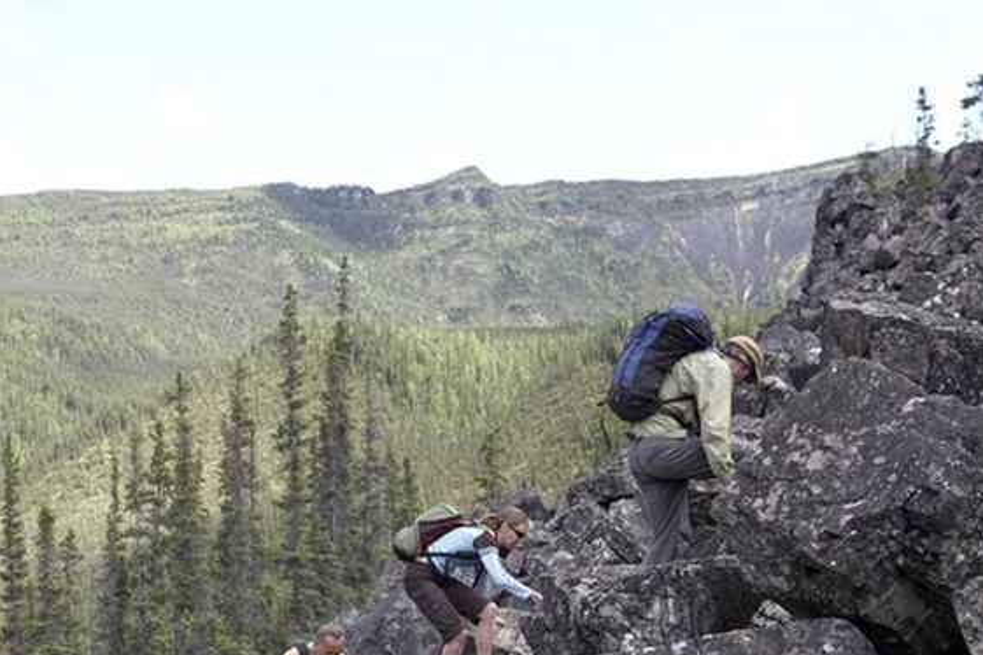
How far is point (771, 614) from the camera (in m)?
10.195
